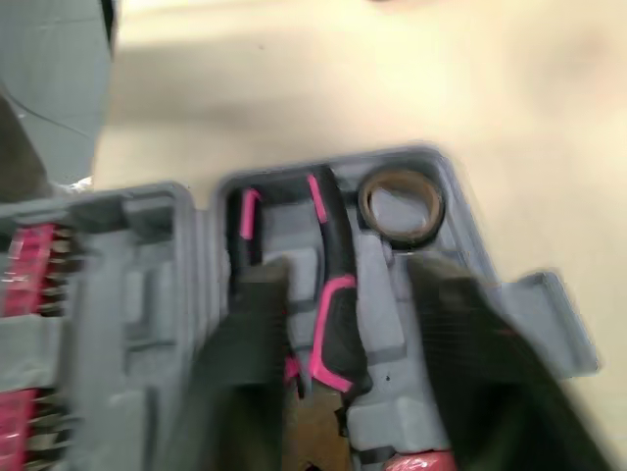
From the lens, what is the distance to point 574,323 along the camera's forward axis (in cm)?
13.8

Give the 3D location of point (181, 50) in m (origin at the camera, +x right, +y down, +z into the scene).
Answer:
(-0.094, -0.127, 0.265)

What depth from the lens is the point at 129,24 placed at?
283 mm

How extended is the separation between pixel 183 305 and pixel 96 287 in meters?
0.05

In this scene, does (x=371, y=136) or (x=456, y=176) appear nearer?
(x=456, y=176)

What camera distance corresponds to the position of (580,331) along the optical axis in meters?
0.14

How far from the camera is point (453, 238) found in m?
0.18

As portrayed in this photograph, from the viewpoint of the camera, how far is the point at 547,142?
0.693ft

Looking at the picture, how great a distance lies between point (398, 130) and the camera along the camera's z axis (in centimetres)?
22.0

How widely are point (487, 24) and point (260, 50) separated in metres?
0.16

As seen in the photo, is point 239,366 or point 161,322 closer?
point 239,366

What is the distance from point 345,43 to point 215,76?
0.09m

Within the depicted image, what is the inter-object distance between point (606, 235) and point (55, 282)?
0.27 metres

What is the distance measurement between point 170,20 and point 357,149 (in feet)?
0.60

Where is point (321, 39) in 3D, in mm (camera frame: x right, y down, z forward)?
(3, -133, 262)

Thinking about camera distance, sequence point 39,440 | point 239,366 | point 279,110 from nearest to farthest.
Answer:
point 239,366 < point 39,440 < point 279,110

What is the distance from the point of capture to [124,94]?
24.9cm

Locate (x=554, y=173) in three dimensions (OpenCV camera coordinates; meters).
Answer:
(0.126, -0.032, 0.202)

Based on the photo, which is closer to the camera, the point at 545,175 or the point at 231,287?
the point at 231,287

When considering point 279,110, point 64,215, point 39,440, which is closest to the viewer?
point 39,440

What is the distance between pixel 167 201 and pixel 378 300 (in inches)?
4.35

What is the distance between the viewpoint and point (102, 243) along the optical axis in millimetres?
193

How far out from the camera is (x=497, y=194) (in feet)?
0.65
